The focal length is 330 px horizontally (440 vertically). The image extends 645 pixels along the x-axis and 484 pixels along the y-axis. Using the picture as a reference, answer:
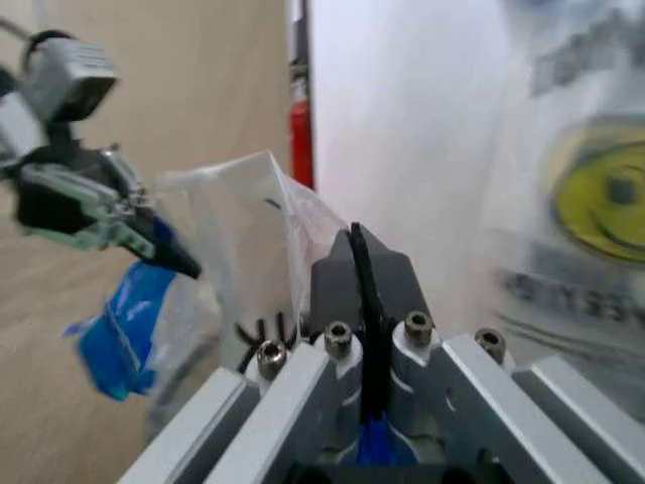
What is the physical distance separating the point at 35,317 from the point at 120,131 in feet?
3.70

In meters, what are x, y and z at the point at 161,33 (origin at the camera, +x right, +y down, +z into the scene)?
(-0.885, -0.878, 1.824)

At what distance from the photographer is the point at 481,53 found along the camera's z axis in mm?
390

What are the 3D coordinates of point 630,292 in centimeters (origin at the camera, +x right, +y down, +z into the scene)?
(20.9, 2.6, 21.6)

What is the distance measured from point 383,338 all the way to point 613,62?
24.9 centimetres

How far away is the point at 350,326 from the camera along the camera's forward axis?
0.09 m

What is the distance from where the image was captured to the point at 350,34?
690mm

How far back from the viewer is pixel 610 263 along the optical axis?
22.0 centimetres

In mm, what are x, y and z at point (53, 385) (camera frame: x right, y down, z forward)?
(-578, 235, 702)

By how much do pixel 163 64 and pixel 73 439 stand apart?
1702 millimetres

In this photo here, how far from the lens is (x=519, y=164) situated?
11.61 inches

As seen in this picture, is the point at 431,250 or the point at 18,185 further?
the point at 431,250

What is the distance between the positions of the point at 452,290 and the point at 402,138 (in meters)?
0.21

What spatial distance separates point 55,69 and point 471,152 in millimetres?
429

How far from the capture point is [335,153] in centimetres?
83.1

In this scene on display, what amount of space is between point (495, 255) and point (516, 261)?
1.51 inches

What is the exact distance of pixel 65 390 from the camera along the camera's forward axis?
689mm

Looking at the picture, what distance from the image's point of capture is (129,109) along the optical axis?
6.009 feet

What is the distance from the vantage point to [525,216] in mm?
275

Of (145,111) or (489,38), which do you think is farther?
(145,111)

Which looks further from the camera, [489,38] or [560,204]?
[489,38]

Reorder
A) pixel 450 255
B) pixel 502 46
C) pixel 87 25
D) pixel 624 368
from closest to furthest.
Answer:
pixel 624 368 < pixel 502 46 < pixel 450 255 < pixel 87 25

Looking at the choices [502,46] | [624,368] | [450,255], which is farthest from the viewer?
[450,255]
